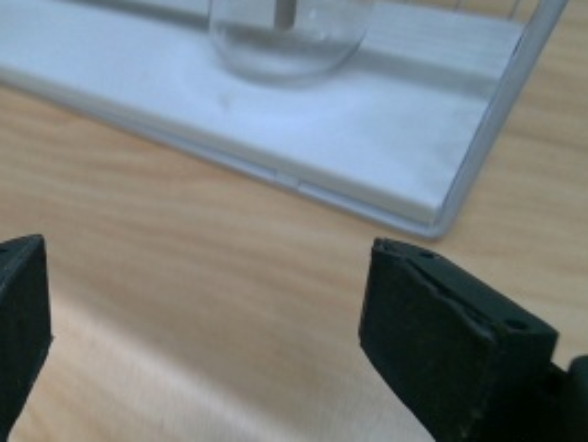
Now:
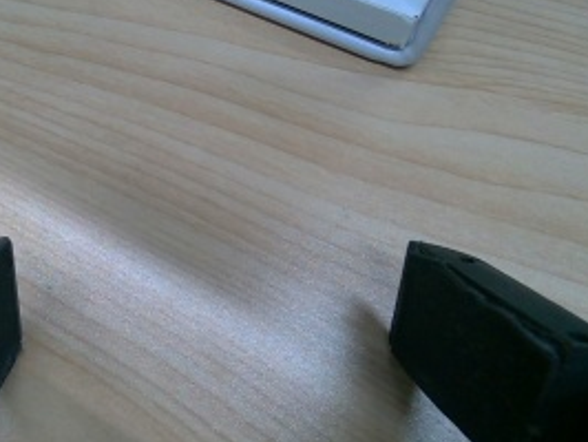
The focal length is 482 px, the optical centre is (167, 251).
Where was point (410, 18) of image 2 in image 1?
[434, 206]
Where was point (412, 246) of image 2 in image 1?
on the gripper
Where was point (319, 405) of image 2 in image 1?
out of view
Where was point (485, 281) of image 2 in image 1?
on the gripper
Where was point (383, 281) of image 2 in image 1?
hidden
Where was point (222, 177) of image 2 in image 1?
[293, 334]
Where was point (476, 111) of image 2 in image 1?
[501, 275]
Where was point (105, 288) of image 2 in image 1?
[205, 425]
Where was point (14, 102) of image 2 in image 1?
[128, 273]
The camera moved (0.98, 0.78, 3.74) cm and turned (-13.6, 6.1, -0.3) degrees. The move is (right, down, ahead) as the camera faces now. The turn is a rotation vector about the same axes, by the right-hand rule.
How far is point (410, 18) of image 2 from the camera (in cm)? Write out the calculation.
Same point in image 1: (434, 206)
Lens distortion: small
Corrected for the turn = (434, 206) rotated by (13.6, -6.1, 0.3) degrees = (382, 93)
Shift in y = 93 − 18 = 75 px
Pixels from centre = 93 − 251 = -158 px
Depth = (focal length × move down − pixels from centre × move ahead) ÷ shift = (482 × 0.78 − (-158) × 3.74) ÷ 75 = (375.96 − (-590.92)) ÷ 75 = 966.88 ÷ 75 = 12.9 cm
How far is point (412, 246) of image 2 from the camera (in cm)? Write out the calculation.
Same point in image 1: it moves with the camera, so can't triangulate
Estimated depth ≈ 8.5 cm
